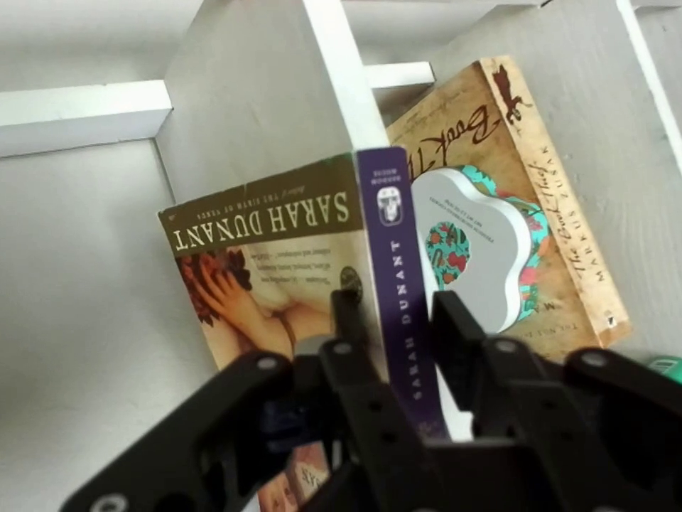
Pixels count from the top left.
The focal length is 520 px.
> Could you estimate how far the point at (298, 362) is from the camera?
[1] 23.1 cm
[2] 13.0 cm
2
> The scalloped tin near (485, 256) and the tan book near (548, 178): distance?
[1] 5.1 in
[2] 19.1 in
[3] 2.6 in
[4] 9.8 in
3
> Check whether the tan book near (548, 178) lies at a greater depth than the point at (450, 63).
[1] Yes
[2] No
2
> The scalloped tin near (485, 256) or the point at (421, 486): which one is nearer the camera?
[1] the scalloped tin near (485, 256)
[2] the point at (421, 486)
2
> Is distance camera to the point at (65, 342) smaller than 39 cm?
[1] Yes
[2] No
1
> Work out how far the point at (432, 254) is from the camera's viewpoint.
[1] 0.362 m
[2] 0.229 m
1
